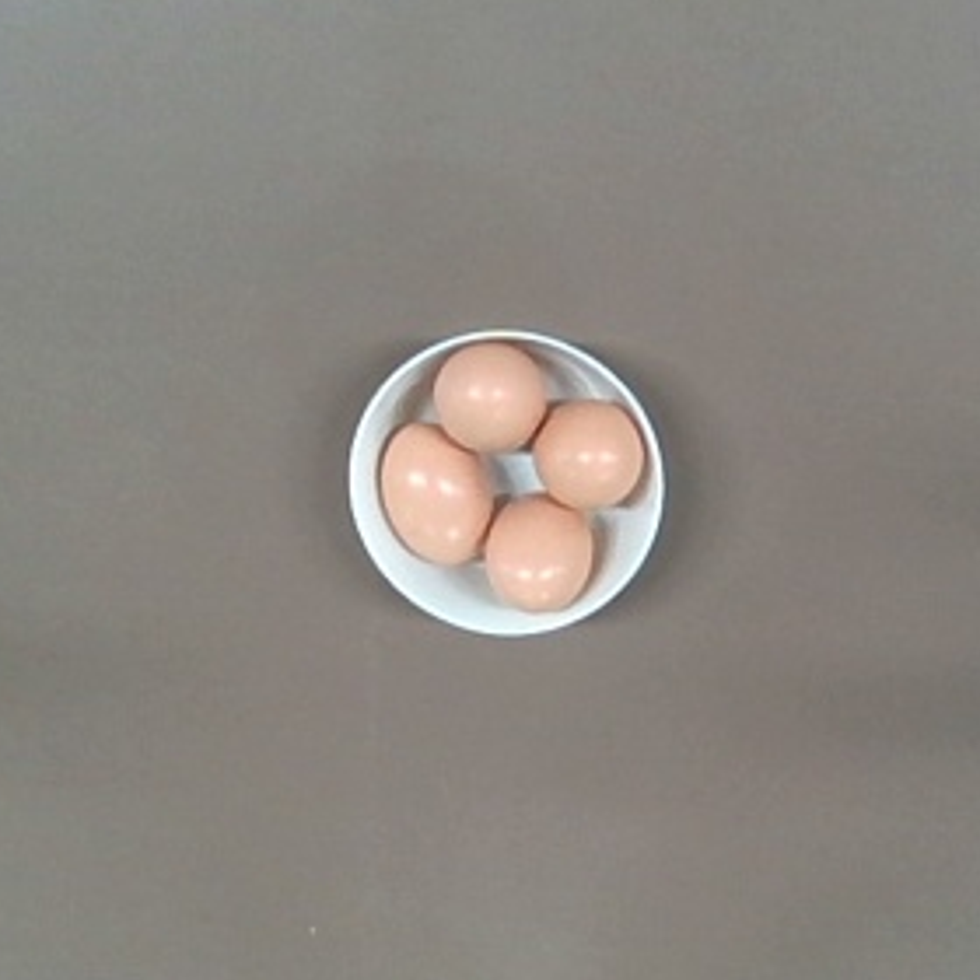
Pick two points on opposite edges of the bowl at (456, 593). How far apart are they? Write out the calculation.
Physical size ≈ 12.0 cm
Edge pixels: (351, 483), (663, 483)
Size in pixels = 663 - 351 = 312 px
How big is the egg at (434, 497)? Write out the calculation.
Physical size ≈ 4.8 cm
Edge pixels: (383, 461), (486, 534)
Size in pixels = √((486 - 383)² + (534 - 461)²) = 126 px
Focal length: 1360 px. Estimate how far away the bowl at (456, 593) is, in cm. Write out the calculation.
Depth = focal length × physical size / size in pixels = 1360 × 12.0 / 312 = 52.3 cm
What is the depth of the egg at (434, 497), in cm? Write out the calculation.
Depth = focal length × physical size / size in pixels = 1360 × 4.8 / 126 = 51.8 cm
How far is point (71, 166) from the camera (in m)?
0.525
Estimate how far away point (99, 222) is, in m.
0.532
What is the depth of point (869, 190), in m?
0.515
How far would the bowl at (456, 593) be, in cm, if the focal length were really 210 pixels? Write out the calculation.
Depth = focal length × physical size / size in pixels = 210 × 12.0 / 312 = 8.1 cm
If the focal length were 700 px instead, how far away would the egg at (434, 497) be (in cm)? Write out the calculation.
Depth = focal length × physical size / size in pixels = 700 × 4.8 / 126 = 26.7 cm
